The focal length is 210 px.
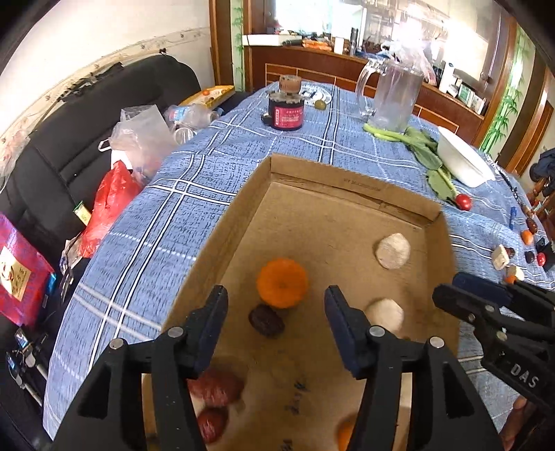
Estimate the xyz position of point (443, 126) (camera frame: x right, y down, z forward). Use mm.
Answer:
(725, -466, 625)

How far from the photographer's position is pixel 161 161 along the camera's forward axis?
1.876ft

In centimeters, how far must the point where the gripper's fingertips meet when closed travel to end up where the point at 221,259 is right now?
6.2

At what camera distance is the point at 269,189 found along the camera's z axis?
23.3cm

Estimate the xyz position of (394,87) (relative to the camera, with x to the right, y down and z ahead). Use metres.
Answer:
(0.204, -0.253, 0.261)

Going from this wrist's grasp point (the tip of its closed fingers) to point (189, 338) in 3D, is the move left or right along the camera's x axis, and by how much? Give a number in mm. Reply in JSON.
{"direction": "left", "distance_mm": 34}

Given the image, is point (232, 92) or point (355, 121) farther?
point (232, 92)

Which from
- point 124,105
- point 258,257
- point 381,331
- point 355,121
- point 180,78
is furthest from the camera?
point 180,78

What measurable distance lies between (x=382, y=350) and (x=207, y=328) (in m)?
0.069

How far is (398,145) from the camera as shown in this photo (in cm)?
31.1

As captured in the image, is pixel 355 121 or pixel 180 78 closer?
pixel 355 121

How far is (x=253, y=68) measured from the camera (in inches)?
35.57

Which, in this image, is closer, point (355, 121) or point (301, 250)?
point (301, 250)

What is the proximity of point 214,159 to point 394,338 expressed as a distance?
0.846 feet

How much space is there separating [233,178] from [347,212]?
136 mm

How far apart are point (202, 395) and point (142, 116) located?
713 mm

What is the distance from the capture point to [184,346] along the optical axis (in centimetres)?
6.8

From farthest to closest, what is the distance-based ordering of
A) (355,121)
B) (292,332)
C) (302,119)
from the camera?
(355,121) → (302,119) → (292,332)

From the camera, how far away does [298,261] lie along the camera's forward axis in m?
0.184

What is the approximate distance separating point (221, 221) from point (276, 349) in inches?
4.17

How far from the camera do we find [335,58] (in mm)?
649

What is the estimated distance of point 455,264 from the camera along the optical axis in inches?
5.63

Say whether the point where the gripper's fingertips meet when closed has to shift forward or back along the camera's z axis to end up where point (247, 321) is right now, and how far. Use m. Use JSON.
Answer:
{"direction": "forward", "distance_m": 0.022}

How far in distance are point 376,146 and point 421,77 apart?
17.0 cm

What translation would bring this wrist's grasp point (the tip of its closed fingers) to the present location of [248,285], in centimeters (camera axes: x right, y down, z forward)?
(-2.3, 0.8, 4.0)

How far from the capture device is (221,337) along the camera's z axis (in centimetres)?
14.4

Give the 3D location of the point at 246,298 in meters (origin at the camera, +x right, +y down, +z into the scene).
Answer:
(-0.024, 0.052, 0.163)
